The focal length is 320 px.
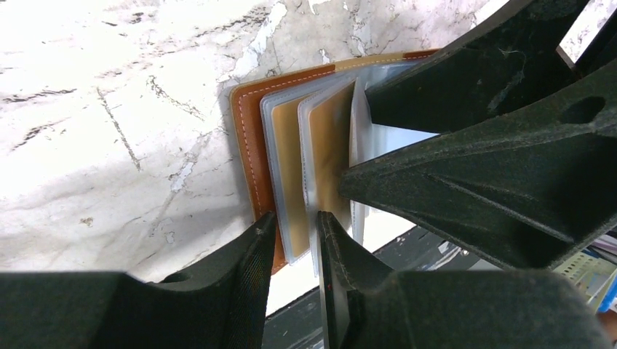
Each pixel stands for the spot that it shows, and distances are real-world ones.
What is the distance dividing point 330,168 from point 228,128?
5.0 centimetres

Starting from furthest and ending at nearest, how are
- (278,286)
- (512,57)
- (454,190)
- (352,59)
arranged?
(278,286) → (352,59) → (512,57) → (454,190)

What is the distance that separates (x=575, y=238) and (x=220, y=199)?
0.14 m

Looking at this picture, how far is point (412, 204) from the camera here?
123 millimetres

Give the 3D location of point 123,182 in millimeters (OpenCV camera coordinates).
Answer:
(-73, 2, 121)

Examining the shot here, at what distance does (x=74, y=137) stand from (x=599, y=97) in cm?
15.5

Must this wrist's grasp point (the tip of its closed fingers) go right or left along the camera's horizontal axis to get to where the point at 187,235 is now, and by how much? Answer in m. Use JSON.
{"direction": "left", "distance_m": 0.051}

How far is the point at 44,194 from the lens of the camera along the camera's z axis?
108 millimetres

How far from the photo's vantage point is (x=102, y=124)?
4.33 inches

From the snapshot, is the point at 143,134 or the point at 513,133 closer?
the point at 513,133

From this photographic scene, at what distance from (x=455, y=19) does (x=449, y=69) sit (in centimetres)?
7.6

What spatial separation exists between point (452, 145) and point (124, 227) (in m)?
0.13

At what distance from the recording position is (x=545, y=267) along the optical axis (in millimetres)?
107

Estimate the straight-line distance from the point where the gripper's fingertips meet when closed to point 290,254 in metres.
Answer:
0.04

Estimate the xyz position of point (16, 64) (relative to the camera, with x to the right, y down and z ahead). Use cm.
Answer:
(-8.7, -3.4, 9.2)

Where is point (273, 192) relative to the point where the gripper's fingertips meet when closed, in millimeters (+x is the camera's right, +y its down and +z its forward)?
(-11, -12, 5)

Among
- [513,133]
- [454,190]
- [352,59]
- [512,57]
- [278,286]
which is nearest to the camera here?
[513,133]

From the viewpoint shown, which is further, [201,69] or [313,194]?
[313,194]

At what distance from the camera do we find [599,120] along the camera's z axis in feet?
0.24

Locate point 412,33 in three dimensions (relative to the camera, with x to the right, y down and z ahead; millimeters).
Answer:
(58, -84, 181)

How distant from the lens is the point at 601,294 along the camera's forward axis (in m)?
0.66

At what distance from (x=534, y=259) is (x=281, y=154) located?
107 mm

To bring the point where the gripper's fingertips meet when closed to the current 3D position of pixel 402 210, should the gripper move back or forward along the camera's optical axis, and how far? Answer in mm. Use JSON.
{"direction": "back", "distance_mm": 24}

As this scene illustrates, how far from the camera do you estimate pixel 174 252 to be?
14.6 cm

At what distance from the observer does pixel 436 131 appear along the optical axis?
0.560 ft

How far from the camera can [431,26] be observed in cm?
18.8
